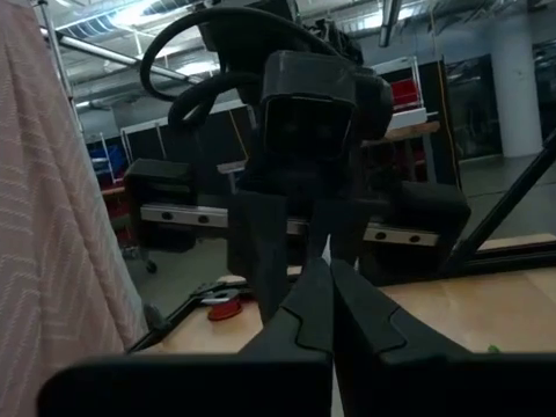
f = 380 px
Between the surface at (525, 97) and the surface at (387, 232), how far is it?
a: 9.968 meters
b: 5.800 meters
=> b
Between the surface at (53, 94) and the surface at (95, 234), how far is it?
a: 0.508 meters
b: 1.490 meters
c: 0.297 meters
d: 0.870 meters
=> a
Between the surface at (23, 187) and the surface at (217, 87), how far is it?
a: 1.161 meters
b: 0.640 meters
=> a
